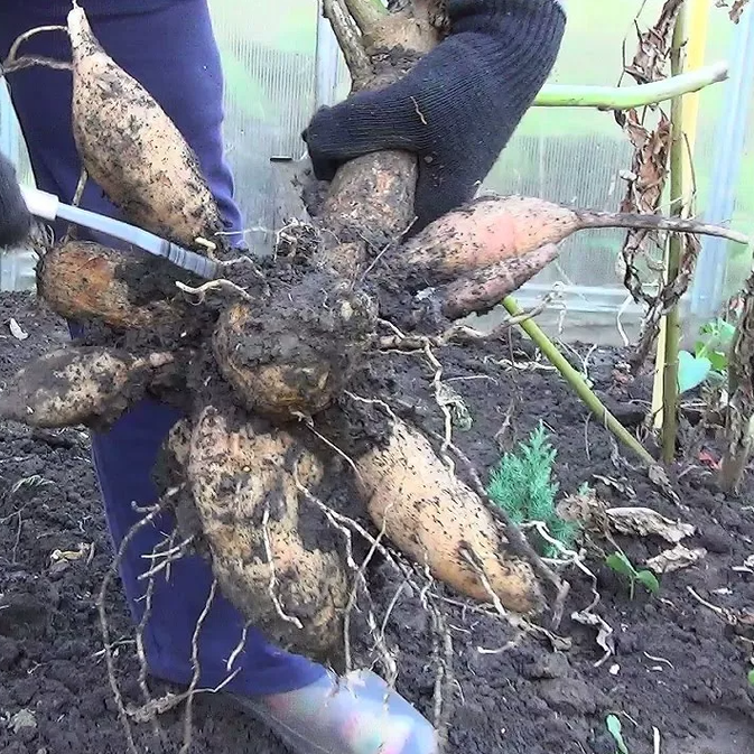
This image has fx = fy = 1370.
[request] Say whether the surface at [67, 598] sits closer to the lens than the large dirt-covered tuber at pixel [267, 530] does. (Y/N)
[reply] N
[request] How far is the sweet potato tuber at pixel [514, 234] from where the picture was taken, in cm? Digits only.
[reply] 97.1
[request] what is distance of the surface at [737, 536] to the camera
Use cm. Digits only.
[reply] 141.2
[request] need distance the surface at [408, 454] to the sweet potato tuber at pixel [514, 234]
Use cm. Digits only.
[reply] 17.5
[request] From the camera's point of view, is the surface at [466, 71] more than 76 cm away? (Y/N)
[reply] Y
